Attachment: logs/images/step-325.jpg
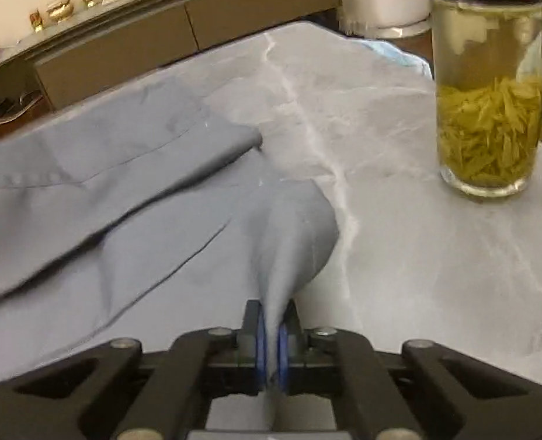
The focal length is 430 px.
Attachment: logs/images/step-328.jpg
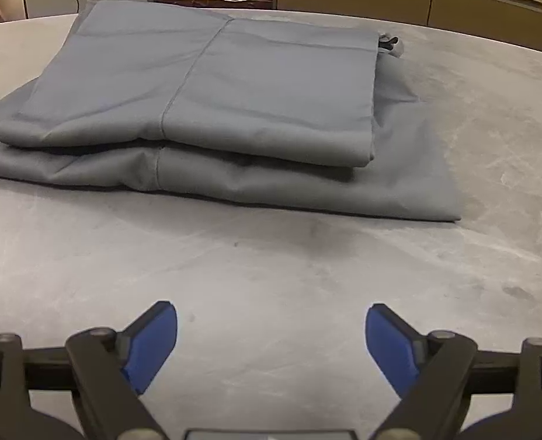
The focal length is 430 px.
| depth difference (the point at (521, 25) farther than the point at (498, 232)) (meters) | 1.15 |
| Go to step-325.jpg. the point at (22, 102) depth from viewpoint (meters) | 1.49 |
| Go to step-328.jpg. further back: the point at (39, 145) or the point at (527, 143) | point at (527, 143) |
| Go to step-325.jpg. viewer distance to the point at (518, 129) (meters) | 0.19 |
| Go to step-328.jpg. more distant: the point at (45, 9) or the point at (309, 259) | point at (45, 9) |
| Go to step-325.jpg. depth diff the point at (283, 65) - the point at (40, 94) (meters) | -1.06 |
